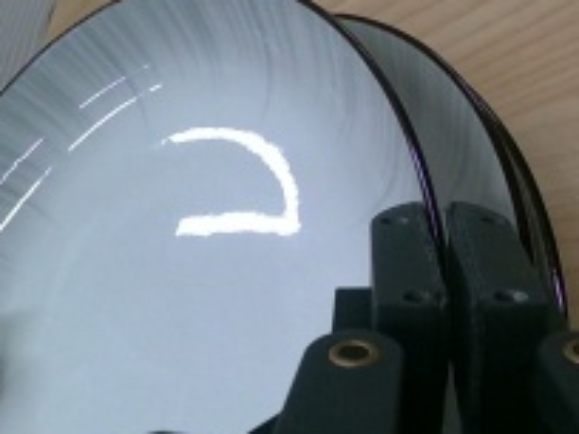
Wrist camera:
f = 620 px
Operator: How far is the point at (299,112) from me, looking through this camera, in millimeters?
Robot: Depth: 160 millimeters.
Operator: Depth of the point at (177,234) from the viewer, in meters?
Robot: I'd say 0.187 meters.
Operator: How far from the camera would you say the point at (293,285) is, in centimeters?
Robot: About 15.5 centimeters.
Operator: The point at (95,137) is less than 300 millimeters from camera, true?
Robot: yes
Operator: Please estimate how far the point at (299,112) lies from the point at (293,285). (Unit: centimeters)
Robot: It's about 4.4 centimeters.
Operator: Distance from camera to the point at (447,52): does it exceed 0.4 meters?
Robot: no
